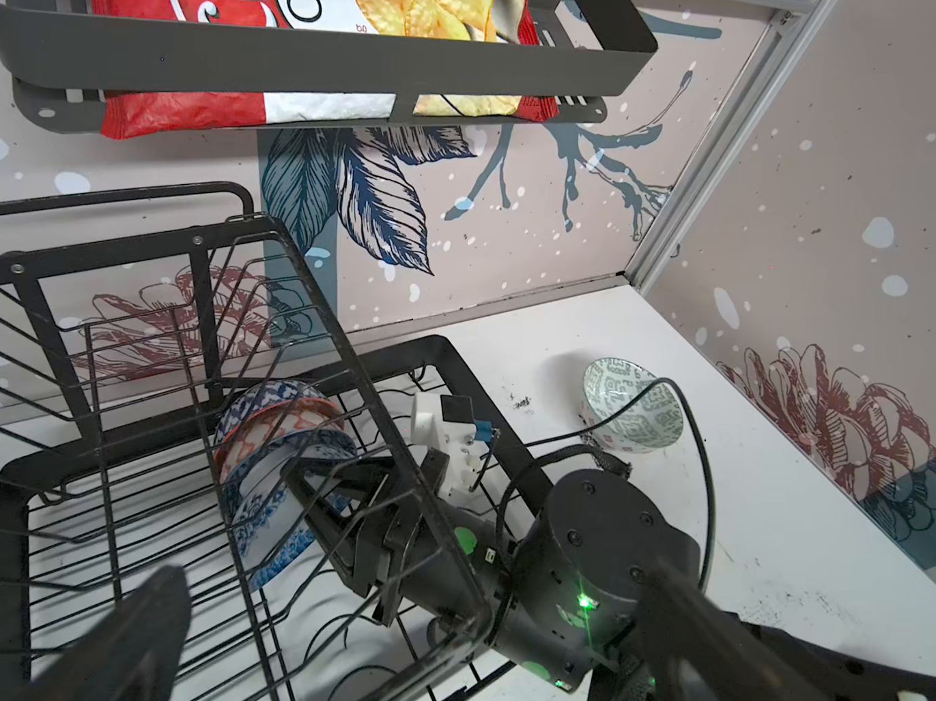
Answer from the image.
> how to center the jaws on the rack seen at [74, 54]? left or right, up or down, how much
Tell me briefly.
0.142 meters left and 0.095 meters up in the tool frame.
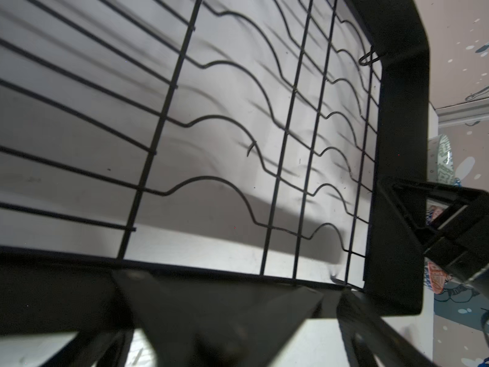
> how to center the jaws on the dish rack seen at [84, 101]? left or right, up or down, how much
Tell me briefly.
0.076 meters left and 0.074 meters up in the tool frame.
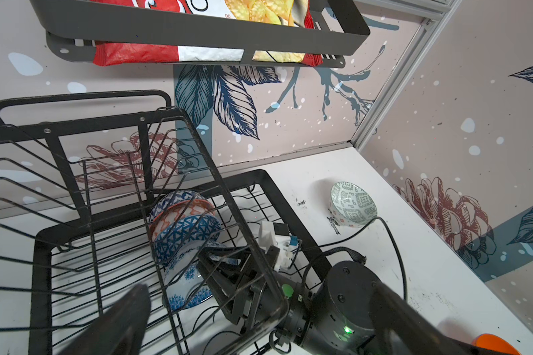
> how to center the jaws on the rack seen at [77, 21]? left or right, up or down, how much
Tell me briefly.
0.147 meters left and 0.103 meters up in the tool frame.
